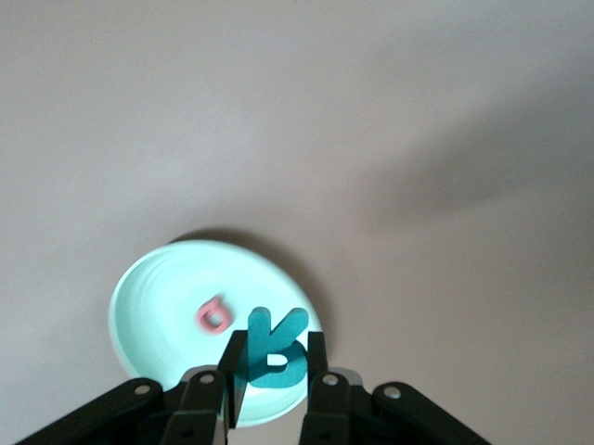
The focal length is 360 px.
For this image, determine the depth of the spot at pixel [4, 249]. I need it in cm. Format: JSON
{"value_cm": 35.9}
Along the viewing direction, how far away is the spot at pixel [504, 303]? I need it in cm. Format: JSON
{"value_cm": 30.1}
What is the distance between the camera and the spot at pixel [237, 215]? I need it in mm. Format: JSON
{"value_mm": 309}
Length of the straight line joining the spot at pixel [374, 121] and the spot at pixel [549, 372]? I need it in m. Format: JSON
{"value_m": 0.270}
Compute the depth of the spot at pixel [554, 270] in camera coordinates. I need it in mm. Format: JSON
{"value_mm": 285}
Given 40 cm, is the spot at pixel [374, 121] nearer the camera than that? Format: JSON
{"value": true}
